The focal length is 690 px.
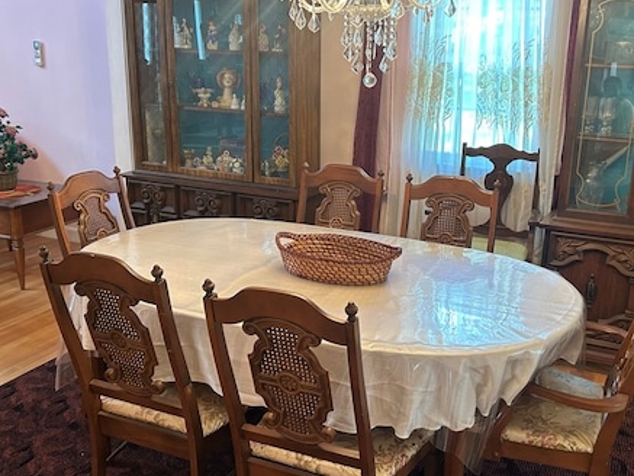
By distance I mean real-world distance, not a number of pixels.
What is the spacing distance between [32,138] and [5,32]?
0.81 metres

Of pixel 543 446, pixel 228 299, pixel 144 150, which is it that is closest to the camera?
pixel 228 299

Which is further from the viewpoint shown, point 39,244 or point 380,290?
point 39,244

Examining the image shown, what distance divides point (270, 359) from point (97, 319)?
0.56 metres

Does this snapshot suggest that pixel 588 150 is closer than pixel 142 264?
No

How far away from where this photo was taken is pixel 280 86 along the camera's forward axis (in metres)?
4.03

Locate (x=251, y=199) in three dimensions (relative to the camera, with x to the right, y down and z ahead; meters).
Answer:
(-0.38, -0.23, 4.11)

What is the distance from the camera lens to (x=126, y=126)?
4659 millimetres

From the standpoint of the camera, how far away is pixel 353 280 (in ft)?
7.49

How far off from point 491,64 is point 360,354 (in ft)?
8.12

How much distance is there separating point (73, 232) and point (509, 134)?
3508 millimetres

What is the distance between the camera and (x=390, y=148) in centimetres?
399

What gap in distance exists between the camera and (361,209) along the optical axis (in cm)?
418

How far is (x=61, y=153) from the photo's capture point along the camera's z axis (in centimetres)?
536

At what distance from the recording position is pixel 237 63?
4.13 metres

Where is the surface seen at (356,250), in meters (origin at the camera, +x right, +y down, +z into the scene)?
(0.14, 0.05, 2.54)

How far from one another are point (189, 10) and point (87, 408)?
2734 millimetres

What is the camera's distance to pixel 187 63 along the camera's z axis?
168 inches

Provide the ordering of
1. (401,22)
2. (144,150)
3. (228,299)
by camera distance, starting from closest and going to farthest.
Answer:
(228,299) → (401,22) → (144,150)

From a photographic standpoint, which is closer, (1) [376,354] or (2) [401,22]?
(1) [376,354]

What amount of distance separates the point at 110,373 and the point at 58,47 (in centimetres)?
377

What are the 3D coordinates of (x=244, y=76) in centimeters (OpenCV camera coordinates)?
(-43, -95, 408)

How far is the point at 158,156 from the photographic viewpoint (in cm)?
450
